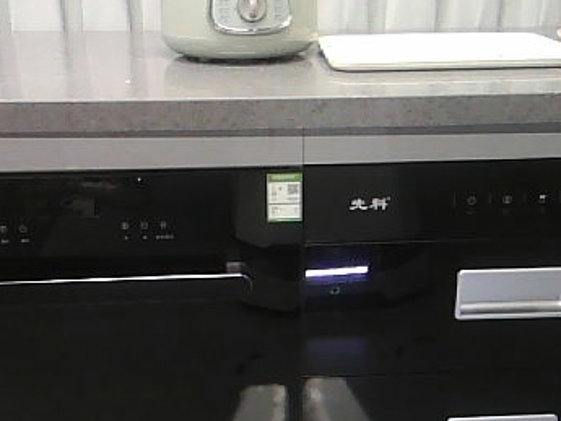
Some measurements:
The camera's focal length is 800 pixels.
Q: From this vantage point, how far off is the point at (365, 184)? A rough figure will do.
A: 1.04 metres
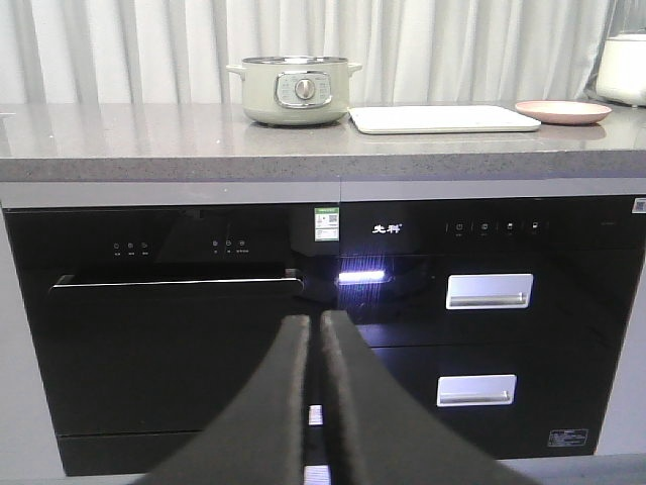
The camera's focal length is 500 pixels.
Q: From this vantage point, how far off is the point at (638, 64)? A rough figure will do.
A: 1.26 metres
